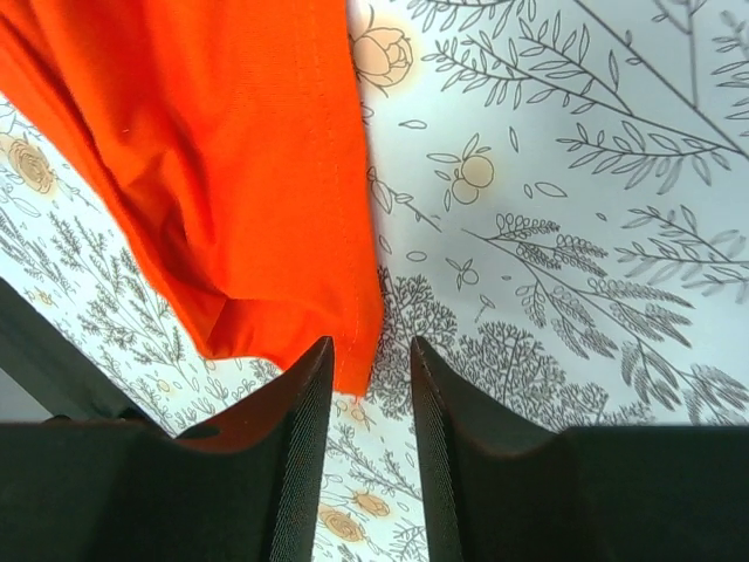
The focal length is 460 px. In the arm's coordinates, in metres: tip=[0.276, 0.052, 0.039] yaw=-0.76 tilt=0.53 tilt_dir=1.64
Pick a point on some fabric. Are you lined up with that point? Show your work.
Fabric: at (208, 117)
Where the gripper would land: (404, 298)
Gap right in the picture ≈ -0.073 m
Gap up in the picture ≈ 0.061 m
Picture right, in the arm's axes = (cos(yaw), sin(yaw)) = (cos(-0.76), sin(-0.76)) = (0.725, -0.689)
Picture up, in the arm's axes = (-sin(yaw), cos(yaw)) = (0.689, 0.725)
Move = gap right × picture right + gap up × picture up = -0.073 × (0.725, -0.689) + 0.061 × (0.689, 0.725) = (-0.011, 0.095) m
New position = tip + move = (0.276, 0.052) + (-0.011, 0.095) = (0.265, 0.147) m
Length of the move = √((-0.011)² + 0.095²) = 0.096 m
Lined up (within 0.02 m)? 0.096 ≥ 0.02, so no
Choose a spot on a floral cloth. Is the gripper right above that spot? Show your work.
Floral cloth: at (559, 141)
Where the gripper would land: (404, 298)
Gap right in the picture ≈ 0.045 m
Gap up in the picture ≈ 0.062 m
Picture right, in the arm's axes = (cos(yaw), sin(yaw)) = (cos(-0.76), sin(-0.76)) = (0.725, -0.689)
Picture up, in the arm's axes = (-sin(yaw), cos(yaw)) = (0.689, 0.725)
Move = gap right × picture right + gap up × picture up = 0.045 × (0.725, -0.689) + 0.062 × (0.689, 0.725) = (0.075, 0.014) m
New position = tip + move = (0.276, 0.052) + (0.075, 0.014) = (0.351, 0.066) m
Length of the move = √(0.075² + 0.014²) = 0.076 m
Lined up (within 0.02 m)? 0.076 ≥ 0.02, so no
